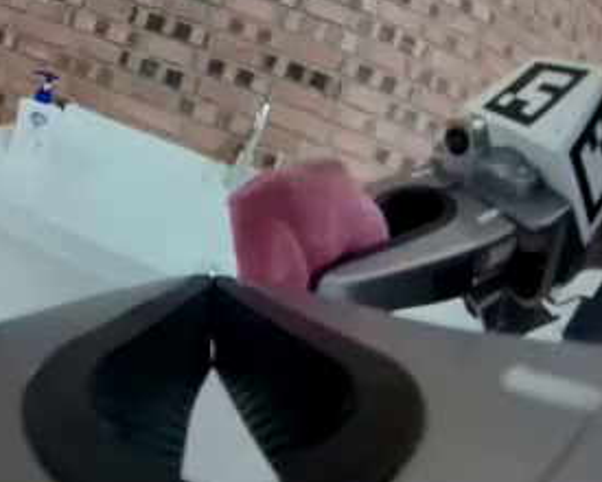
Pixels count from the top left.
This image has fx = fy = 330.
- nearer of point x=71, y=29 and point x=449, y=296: point x=449, y=296
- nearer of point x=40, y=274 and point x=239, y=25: point x=40, y=274
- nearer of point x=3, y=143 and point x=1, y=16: point x=3, y=143
